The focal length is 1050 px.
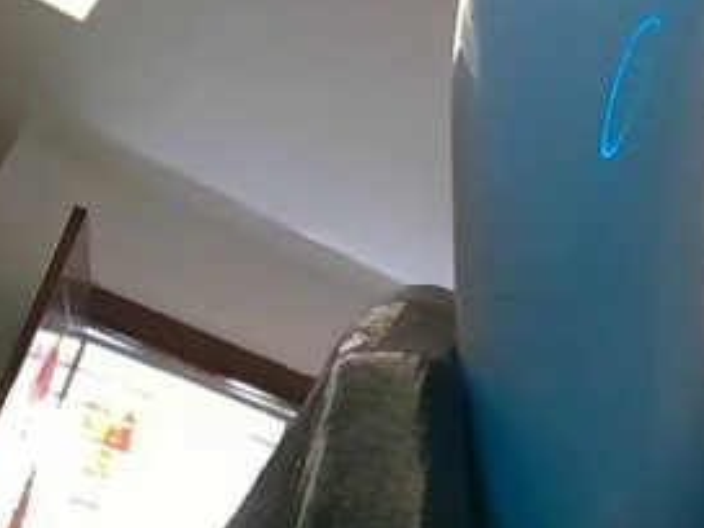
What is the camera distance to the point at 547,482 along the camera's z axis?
0.225ft

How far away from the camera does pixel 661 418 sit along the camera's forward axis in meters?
0.07

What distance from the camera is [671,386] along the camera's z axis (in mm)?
66

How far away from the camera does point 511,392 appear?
70mm

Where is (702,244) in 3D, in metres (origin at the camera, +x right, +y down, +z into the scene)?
(0.023, -0.001, 0.067)

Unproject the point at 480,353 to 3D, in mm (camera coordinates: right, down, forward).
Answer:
(9, 6, 72)

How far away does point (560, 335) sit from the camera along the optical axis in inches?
2.70

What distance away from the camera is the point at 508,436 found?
0.07 m

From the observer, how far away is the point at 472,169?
0.244 ft

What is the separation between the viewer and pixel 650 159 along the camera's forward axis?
6.8 centimetres

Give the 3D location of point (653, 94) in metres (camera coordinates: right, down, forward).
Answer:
(0.020, -0.011, 0.068)

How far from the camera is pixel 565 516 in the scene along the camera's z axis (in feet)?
0.22
